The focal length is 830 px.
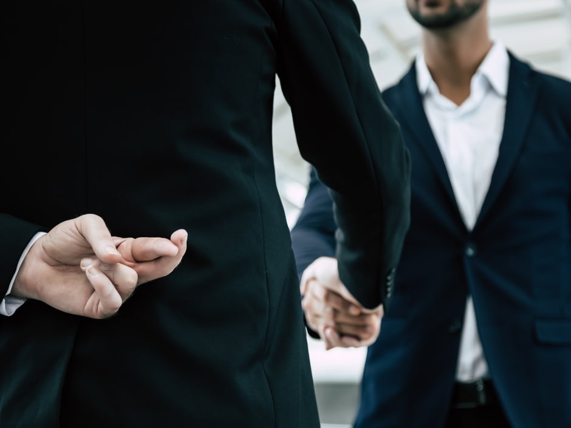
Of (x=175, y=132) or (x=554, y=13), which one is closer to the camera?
(x=175, y=132)

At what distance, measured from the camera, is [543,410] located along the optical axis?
200cm

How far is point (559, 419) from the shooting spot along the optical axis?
201 cm

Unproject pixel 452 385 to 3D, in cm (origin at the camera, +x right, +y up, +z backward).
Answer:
(41, -42, -204)

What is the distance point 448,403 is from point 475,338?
0.68 feet

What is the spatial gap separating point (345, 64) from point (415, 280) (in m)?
1.04

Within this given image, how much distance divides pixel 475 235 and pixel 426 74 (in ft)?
1.85

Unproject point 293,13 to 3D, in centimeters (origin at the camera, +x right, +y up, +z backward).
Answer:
(1, 28, -117)

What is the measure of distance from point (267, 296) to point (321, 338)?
1152 mm

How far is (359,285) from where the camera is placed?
1.59 metres

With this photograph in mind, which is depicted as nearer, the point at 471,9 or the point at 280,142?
the point at 471,9

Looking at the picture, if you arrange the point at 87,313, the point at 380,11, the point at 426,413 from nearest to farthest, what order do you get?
1. the point at 87,313
2. the point at 426,413
3. the point at 380,11

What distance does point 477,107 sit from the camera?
2.36m

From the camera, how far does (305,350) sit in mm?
1191

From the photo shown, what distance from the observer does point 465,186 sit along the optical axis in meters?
2.24

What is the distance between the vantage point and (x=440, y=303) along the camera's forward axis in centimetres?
212

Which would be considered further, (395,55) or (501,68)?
(395,55)

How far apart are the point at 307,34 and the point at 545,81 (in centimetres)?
134

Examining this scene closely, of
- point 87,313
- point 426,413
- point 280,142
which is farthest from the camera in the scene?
point 280,142

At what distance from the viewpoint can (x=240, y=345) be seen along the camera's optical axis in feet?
3.39

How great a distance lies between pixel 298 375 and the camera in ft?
3.73

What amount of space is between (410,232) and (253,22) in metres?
1.18

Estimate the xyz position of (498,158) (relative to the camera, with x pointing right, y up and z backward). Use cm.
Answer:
(56, 14, -216)
